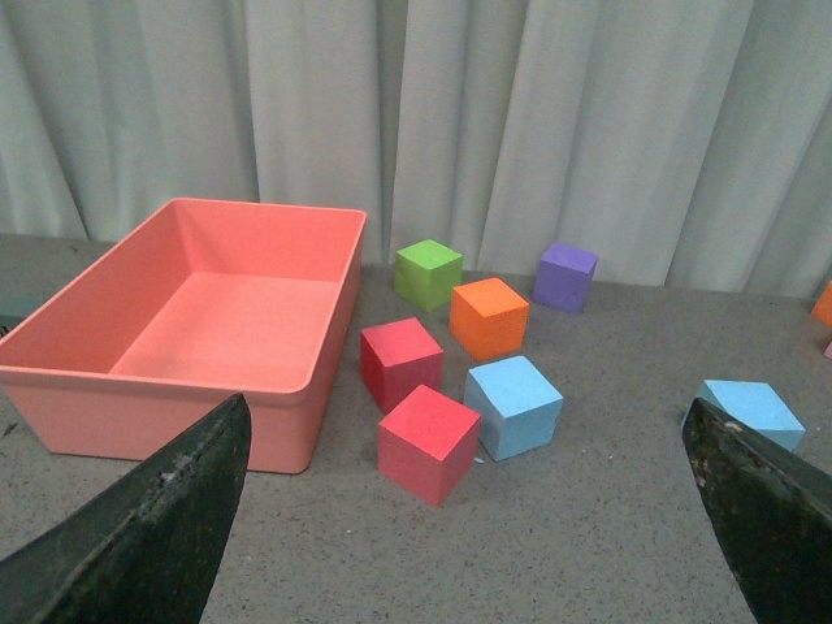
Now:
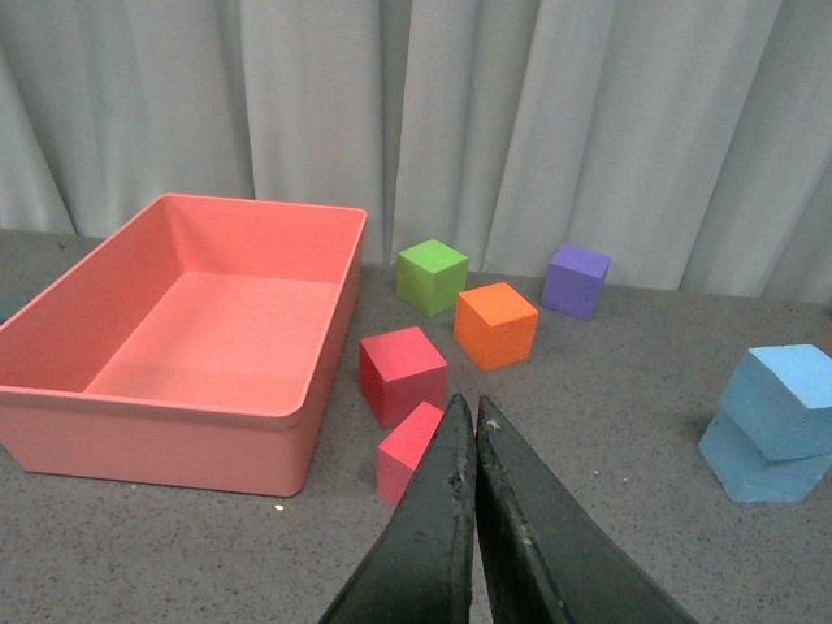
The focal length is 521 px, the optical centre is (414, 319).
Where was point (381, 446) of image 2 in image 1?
[382, 423]
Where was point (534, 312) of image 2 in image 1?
[525, 304]
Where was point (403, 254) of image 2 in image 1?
[401, 252]
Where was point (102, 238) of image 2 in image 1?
[113, 242]
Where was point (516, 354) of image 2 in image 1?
[509, 344]
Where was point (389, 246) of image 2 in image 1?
[387, 246]
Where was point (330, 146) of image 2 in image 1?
[331, 151]
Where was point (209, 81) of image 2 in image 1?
[217, 91]
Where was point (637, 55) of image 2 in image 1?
[618, 63]
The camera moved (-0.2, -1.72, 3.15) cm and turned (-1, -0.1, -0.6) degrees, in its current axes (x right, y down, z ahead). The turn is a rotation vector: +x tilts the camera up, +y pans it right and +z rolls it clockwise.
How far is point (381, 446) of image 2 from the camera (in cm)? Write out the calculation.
Same point in image 1: (382, 423)
Lens distortion: small
With the camera's turn undone = (382, 423) rotated by (1, 0.1, 0.6) degrees = (382, 413)
Disparity in y = 413 - 446 = -33 px
Pixels from centre = 413 - 319 = 94 px
Depth = (focal length * move down - pixels from centre * move ahead) / disparity = (521 * (-1.72) - 94 * 3.15) / (-33) = (-896.12 - 296.1) / (-33) = -1192.22 / (-33) = 36.1 cm
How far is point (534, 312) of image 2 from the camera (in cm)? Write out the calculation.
Same point in image 1: (525, 304)
Lens distortion: small
With the camera's turn undone = (525, 304) rotated by (1, 0.1, 0.6) degrees = (526, 296)
Disparity in y = 296 - 312 = -16 px
Pixels from centre = 296 - 319 = -23 px
Depth = (focal length * move down - pixels from centre * move ahead) / disparity = (521 * (-1.72) - (-23) * 3.15) / (-16) = (-896.12 - (-72.45)) / (-16) = -823.67 / (-16) = 51.5 cm
